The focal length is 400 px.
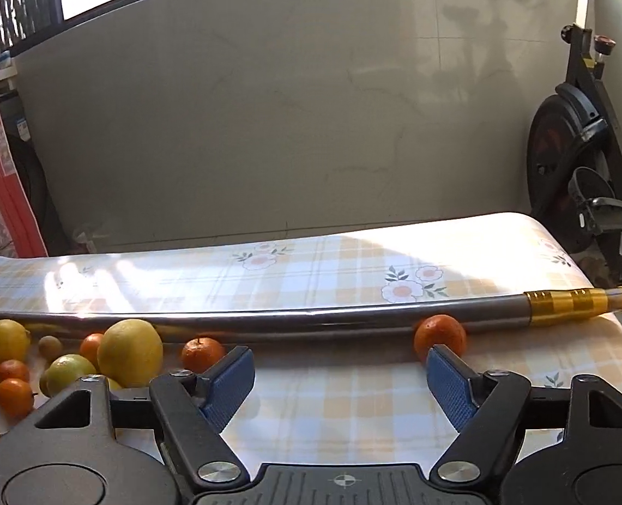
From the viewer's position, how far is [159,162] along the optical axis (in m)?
1.490

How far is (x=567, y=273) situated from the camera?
358mm

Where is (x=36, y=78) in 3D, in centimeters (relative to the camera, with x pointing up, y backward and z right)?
(74.7, -134.2, -119.8)

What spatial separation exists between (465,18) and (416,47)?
20.1 cm

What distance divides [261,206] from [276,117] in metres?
0.350

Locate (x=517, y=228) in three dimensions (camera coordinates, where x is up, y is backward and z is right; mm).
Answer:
(30, -451, 251)

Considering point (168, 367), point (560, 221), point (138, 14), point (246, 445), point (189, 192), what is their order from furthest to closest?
1. point (189, 192)
2. point (138, 14)
3. point (560, 221)
4. point (168, 367)
5. point (246, 445)

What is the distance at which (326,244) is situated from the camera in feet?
1.576

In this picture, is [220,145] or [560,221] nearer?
[560,221]

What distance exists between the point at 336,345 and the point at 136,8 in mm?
1461

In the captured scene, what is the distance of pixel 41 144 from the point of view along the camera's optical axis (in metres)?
1.492

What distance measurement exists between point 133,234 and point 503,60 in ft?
5.302

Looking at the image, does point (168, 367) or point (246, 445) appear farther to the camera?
point (168, 367)

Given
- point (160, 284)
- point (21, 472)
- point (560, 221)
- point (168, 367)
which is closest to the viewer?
point (21, 472)

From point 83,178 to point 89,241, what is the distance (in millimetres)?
275

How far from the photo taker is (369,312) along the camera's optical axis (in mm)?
318

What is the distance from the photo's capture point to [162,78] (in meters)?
1.324

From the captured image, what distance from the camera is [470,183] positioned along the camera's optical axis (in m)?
1.397

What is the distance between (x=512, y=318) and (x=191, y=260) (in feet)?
1.220

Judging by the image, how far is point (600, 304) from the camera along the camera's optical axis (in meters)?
0.282

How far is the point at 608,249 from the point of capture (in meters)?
0.690

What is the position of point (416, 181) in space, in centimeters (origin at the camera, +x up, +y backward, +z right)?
(25.8, -141.8, 37.8)

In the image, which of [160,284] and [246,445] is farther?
[160,284]
